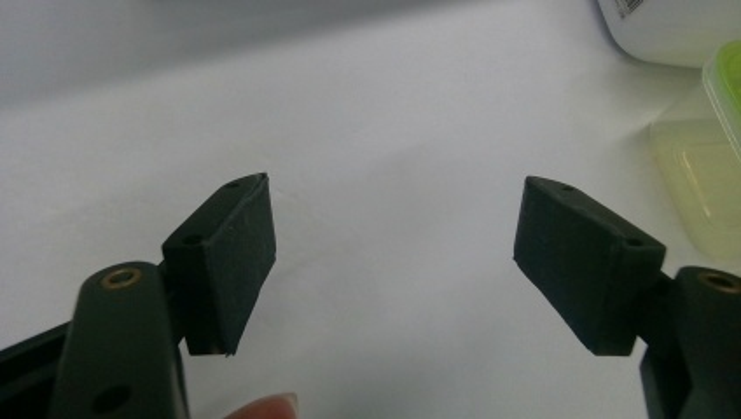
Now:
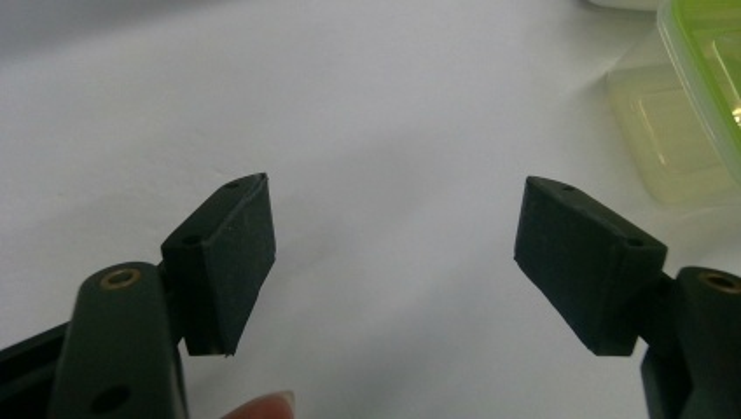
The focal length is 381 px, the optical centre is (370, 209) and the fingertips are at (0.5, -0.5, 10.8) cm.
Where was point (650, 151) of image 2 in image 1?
[695, 202]
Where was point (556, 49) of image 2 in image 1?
[599, 100]
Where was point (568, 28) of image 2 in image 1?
[612, 81]
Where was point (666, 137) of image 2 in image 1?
[712, 189]
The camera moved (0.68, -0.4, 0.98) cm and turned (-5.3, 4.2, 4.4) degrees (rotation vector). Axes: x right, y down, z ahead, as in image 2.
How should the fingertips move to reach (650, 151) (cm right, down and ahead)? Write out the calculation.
Same point in image 1: (695, 202)
Lens distortion: small
Without the rotation = (695, 202) rotated by (5.3, -4.2, -4.4) degrees = (649, 145)
Shift in y = 145 − 151 = -6 px, too small to triangulate
Estimated depth ≈ 19.7 cm
Right of the camera ≈ 14.7 cm
Down from the camera ≈ -3.1 cm
Offset = (right, down, depth) − fingertips = (14.7, -3.1, 19.7) − (0.5, -0.5, 10.8) = (14.2, -2.6, 8.9) cm
Is that point where the fingertips would close? no
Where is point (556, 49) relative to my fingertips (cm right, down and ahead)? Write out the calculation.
Same point in image 1: (599, 100)
Lens distortion: small
Without the rotation = (599, 100) rotated by (5.3, -4.2, -4.4) degrees = (559, 50)
Shift in x = 559 − 556 = 3 px, too small to triangulate
Estimated depth ≈ 21.1 cm
Right of the camera ≈ 10.4 cm
Down from the camera ≈ -9.0 cm
Offset = (right, down, depth) − fingertips = (10.4, -9.0, 21.1) − (0.5, -0.5, 10.8) = (9.9, -8.5, 10.3) cm
Is that point where the fingertips would close? no
